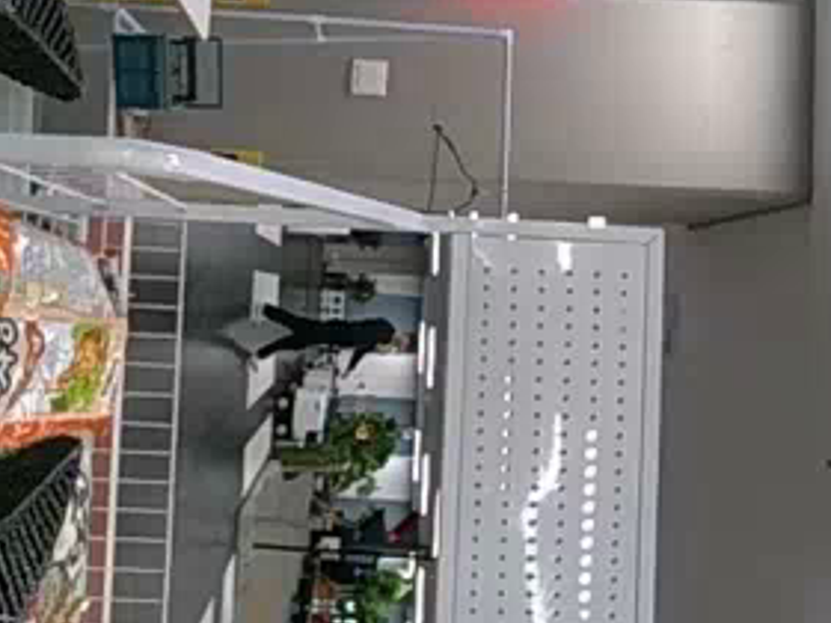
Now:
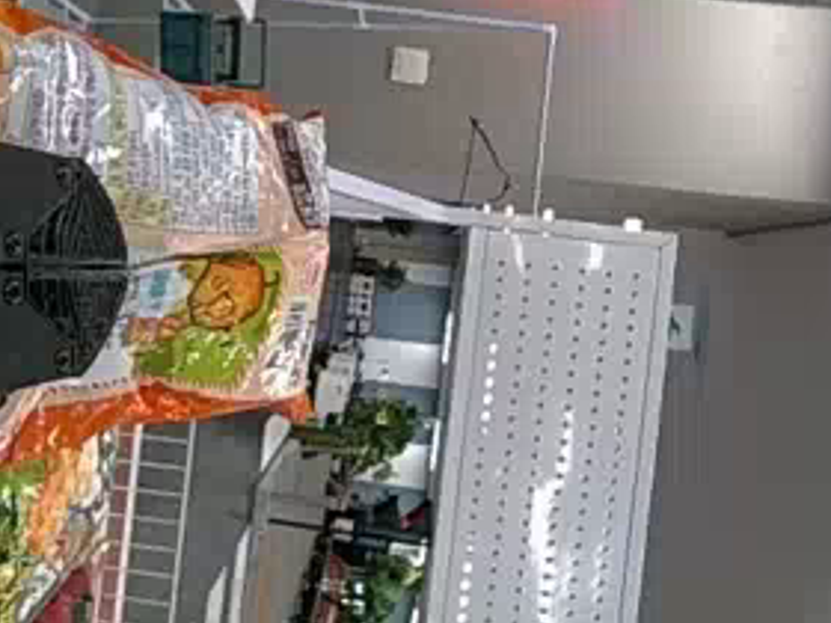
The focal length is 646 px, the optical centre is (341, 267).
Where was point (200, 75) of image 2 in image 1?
[156, 98]
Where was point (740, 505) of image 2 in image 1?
[722, 494]
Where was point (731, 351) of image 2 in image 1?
[702, 342]
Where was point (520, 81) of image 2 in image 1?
[480, 87]
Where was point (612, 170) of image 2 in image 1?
[576, 170]
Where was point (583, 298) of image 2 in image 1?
[572, 299]
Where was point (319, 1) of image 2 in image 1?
[274, 17]
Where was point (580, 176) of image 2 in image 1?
[544, 178]
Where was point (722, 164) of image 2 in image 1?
[681, 159]
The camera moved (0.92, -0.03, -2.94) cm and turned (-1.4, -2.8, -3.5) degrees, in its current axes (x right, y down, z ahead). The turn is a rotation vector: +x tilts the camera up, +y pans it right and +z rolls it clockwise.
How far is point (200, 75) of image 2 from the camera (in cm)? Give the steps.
In image 1: (156, 98)
Lens distortion: small
Without the rotation = (156, 98) rotated by (1.4, 2.8, 3.5) degrees = (200, 73)
Shift in y = 73 - 75 = -2 px, too small to triangulate
Depth by eye: about 181.1 cm
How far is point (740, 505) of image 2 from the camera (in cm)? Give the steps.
In image 1: (722, 494)
Lens distortion: small
Without the rotation = (722, 494) rotated by (1.4, 2.8, 3.5) degrees = (748, 507)
Shift in x = 748 - 740 = 8 px, too small to triangulate
Depth by eye: about 255.4 cm
